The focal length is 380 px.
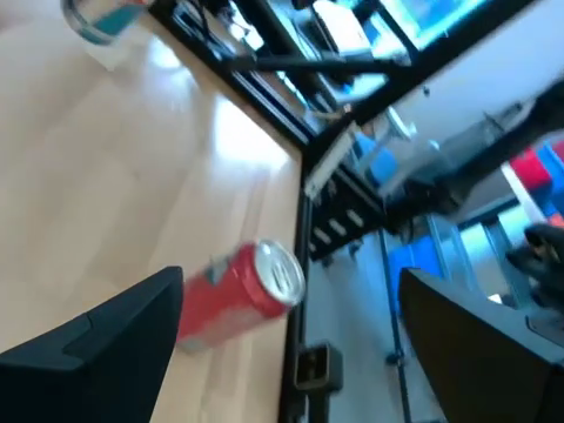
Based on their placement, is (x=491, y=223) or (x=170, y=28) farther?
(x=491, y=223)

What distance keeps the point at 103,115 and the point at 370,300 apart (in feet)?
7.389

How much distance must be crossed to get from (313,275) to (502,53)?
2.419m

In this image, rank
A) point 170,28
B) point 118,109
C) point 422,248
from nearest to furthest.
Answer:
point 118,109 → point 170,28 → point 422,248

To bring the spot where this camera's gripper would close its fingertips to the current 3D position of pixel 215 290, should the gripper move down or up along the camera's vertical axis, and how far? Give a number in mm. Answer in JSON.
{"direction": "down", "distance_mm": 42}

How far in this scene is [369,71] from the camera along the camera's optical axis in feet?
2.013

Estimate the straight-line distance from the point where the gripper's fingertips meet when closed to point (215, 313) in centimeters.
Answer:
20.3

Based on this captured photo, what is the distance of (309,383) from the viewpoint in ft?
1.286

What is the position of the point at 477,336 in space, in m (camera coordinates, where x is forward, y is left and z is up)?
(0.076, -0.038, -0.024)

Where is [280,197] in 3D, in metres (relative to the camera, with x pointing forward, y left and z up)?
(0.591, 0.004, 0.021)

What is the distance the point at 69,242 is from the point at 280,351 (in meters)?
0.253

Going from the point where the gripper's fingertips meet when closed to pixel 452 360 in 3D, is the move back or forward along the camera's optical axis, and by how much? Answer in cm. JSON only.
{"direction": "back", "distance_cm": 2.6}

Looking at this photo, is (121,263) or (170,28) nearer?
(121,263)

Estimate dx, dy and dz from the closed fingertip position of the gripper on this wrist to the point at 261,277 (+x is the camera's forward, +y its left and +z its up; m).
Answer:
(0.167, 0.018, -0.028)

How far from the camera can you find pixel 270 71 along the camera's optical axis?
625 mm

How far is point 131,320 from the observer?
6.9 cm

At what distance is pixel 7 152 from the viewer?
30.3 cm

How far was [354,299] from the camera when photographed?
2278 millimetres

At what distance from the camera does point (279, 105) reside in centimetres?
71.7

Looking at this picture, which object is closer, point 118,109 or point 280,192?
point 118,109

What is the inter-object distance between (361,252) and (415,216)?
74.73 inches

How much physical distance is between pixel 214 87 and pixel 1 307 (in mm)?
455

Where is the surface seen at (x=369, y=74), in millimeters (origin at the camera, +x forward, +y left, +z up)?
(619, -138, 218)

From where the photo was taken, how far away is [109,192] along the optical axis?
14.21 inches

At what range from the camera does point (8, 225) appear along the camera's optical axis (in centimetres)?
27.6

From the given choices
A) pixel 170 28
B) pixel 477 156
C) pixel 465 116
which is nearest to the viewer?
pixel 170 28

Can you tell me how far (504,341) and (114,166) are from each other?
1.255 feet
